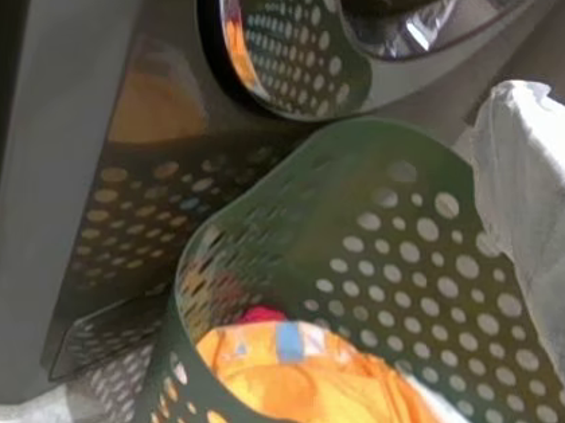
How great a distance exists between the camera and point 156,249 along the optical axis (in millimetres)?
626

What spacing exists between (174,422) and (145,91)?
0.725ft

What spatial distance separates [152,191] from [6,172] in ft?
0.391

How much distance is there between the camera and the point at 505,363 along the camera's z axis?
70.2 cm

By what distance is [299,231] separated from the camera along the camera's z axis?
71.9 cm

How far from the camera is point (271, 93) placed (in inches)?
20.04

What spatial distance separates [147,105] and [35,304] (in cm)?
20.3

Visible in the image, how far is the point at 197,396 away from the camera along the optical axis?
510 mm

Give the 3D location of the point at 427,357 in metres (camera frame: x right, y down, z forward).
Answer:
(0.108, 0.115, 0.742)

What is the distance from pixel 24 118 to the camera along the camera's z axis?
42.0cm

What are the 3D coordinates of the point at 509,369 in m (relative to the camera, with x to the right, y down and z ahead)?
(0.159, 0.115, 0.701)

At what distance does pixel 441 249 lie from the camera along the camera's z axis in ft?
2.219

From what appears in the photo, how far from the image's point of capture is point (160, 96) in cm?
45.8

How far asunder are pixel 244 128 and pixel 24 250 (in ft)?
0.512

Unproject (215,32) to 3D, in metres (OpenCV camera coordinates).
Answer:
(-0.033, -0.088, 0.428)

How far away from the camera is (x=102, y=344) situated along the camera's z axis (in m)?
0.721

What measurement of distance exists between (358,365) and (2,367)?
283 millimetres
